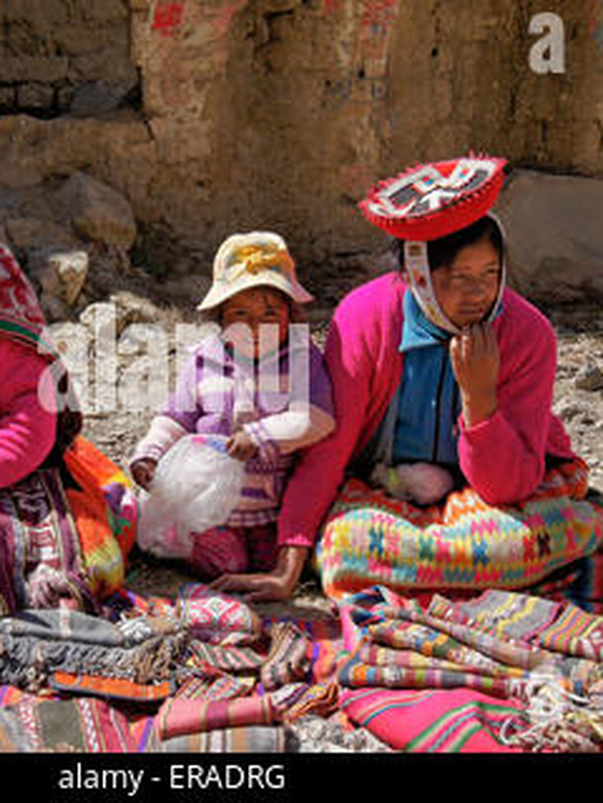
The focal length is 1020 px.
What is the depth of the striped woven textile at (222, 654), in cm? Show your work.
Opposite edges: (188, 651), (264, 662)
Real span ≈ 20.8 cm
Span in pixels = √((264 - 188)² + (662 - 651)²) = 77 px
Distance = focal length × real span / span in pixels = 1020 × 20.8 / 77 = 275.5 cm
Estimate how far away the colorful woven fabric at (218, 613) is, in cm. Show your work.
Opposite edges: (174, 600), (260, 637)
Real span ≈ 26.6 cm
Span in pixels = √((260 - 174)² + (637 - 600)²) = 94 px
Distance = focal length × real span / span in pixels = 1020 × 26.6 / 94 = 288.6 cm
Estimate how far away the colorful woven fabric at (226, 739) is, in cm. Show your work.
Opposite edges: (153, 741), (288, 741)
Real span ≈ 30.5 cm
Span in pixels = 288 - 153 = 135 px
Distance = focal length × real span / span in pixels = 1020 × 30.5 / 135 = 230.4 cm
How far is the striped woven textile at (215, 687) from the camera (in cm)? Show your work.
Opposite edges: (178, 687), (255, 687)
Real span ≈ 20.0 cm
Span in pixels = 255 - 178 = 77 px
Distance = focal length × real span / span in pixels = 1020 × 20.0 / 77 = 264.9 cm
